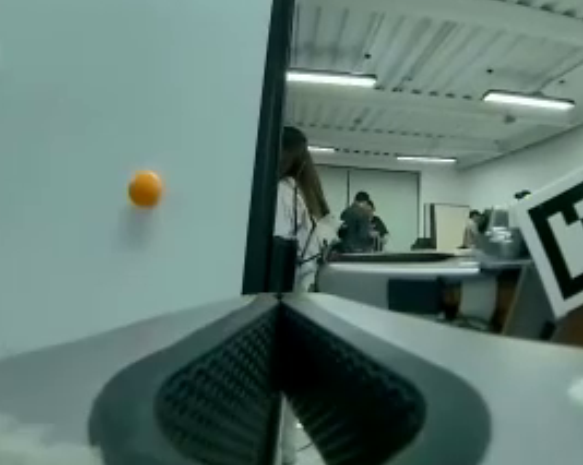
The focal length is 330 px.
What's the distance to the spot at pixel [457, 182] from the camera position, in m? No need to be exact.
Approximately 4.61 meters.

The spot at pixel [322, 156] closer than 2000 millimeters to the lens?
No.

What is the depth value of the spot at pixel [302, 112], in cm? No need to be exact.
Approximately 381 centimeters.

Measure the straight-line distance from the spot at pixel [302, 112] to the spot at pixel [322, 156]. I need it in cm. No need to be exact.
Approximately 73 centimeters.

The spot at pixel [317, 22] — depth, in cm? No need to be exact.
Approximately 231 centimeters.

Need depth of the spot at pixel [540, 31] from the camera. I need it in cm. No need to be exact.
Approximately 188 centimeters.

